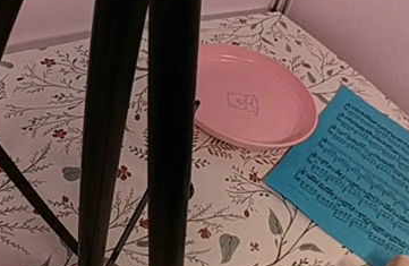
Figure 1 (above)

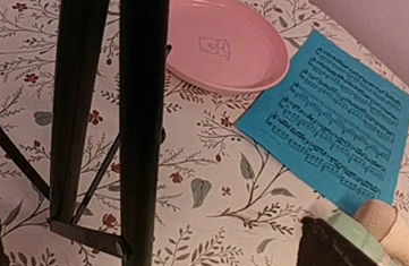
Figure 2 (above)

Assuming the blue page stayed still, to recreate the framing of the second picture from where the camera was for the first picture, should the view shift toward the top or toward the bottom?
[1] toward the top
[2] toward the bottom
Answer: [2] toward the bottom
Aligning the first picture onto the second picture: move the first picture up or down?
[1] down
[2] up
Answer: [2] up
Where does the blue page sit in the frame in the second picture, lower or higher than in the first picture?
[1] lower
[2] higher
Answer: [2] higher
